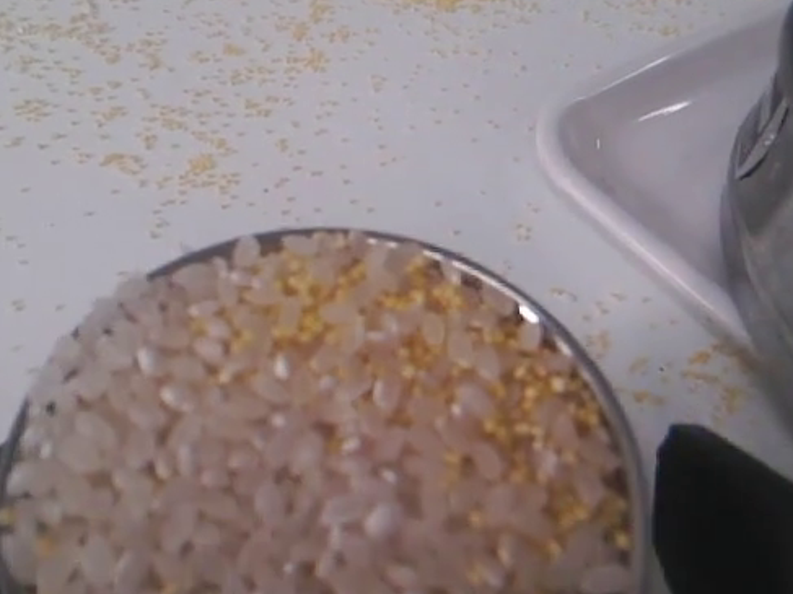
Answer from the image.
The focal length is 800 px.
Need the left-right offset of the grains wrt the fingertips.
left 0.5 cm

